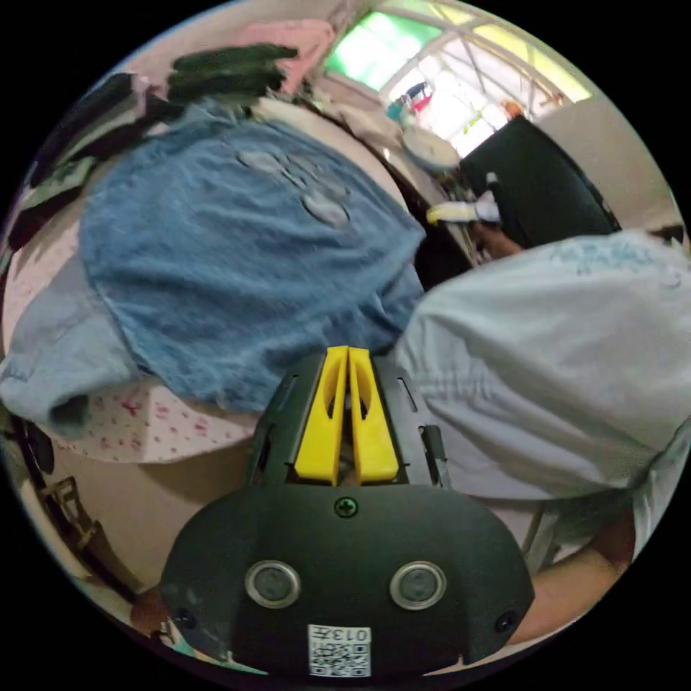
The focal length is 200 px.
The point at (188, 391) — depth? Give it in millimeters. 160 millimeters.
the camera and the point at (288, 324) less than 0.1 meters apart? No.
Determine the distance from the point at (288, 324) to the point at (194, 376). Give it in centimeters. 11.6 centimeters.
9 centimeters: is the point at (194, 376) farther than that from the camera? Yes.
